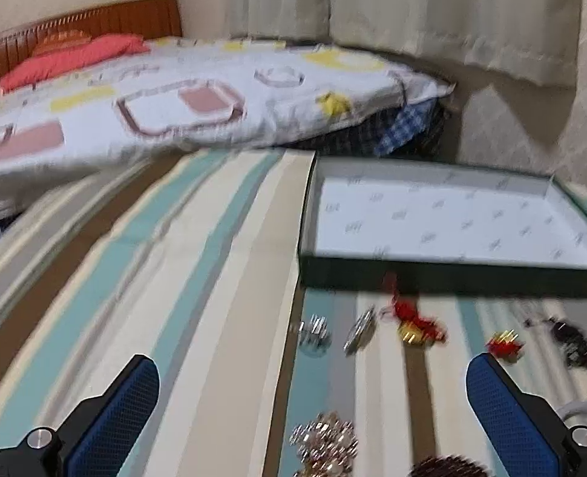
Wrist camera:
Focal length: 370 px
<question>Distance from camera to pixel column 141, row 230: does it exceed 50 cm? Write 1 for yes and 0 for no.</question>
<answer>0</answer>
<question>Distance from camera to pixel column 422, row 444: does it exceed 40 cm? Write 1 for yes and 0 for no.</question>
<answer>0</answer>
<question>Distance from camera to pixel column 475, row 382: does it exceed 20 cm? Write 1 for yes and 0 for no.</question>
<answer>0</answer>
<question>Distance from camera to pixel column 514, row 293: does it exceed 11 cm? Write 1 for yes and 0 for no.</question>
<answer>1</answer>
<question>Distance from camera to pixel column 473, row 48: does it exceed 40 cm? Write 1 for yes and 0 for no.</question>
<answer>1</answer>
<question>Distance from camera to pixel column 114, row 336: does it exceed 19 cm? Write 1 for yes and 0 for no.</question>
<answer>1</answer>
